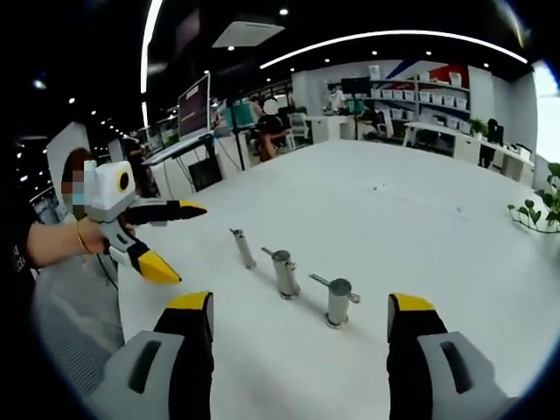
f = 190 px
what depth is the surface at (178, 247) at
Measure in meters. Tell me briefly.
=> Seen from the camera, the surface at (178, 247) lies at a depth of 0.32 meters.
Please verify whether the lens is less than 2 meters from the surface at (309, 133).
=> no
The surface at (225, 288) is how far from the camera? Measure in meters. Tell me briefly.
=> The distance between the lens and the surface at (225, 288) is 0.23 meters.
